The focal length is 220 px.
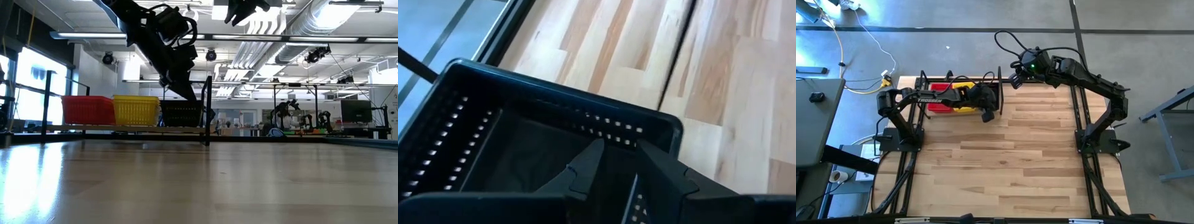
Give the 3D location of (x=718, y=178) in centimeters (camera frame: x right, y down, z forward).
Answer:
(11.2, 6.2, 19.8)

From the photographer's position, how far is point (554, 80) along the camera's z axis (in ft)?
0.870

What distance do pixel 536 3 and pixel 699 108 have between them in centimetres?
26.6

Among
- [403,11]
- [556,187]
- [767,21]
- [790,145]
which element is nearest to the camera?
[556,187]

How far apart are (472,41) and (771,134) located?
180.1cm

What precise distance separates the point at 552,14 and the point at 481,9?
5.684 ft

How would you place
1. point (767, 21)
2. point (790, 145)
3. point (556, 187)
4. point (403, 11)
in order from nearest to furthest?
1. point (556, 187)
2. point (790, 145)
3. point (767, 21)
4. point (403, 11)

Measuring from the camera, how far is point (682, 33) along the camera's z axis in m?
0.265

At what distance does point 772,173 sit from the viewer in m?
0.192

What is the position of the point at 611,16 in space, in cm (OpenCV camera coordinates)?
(1.9, -12.7, 29.1)

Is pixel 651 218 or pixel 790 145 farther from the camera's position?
pixel 790 145

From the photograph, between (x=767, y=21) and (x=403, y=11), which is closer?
(x=767, y=21)

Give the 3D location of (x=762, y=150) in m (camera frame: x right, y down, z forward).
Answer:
(0.156, 0.036, 0.200)

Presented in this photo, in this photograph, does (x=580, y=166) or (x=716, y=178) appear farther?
(x=716, y=178)

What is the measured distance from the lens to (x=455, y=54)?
1556mm

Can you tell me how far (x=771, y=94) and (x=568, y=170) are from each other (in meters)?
0.243

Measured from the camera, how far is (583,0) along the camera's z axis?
1.017 feet

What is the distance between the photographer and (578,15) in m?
0.300

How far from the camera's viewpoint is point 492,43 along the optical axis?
0.289 metres

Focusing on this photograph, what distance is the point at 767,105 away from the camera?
21.5 cm

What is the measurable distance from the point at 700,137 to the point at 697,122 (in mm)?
16

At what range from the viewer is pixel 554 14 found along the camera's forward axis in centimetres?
30.8

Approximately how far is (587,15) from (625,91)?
127mm
